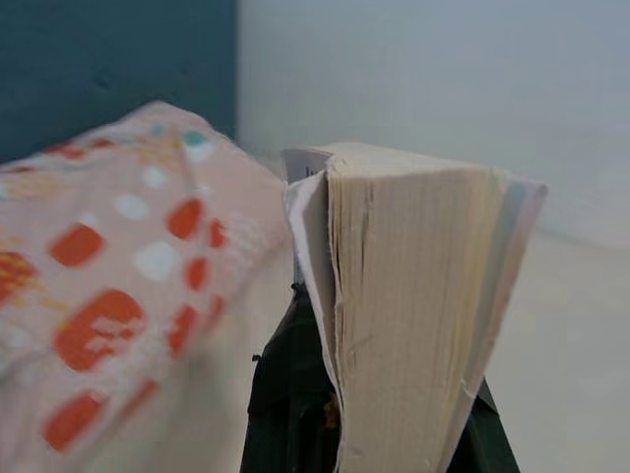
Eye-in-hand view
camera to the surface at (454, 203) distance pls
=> approximately 6.0 centimeters
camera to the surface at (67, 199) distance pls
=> approximately 49.0 centimeters
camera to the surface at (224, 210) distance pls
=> approximately 62.5 centimeters
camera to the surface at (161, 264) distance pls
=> approximately 51.1 centimeters
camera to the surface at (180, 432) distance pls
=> approximately 45.3 centimeters
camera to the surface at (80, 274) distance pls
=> approximately 44.2 centimeters
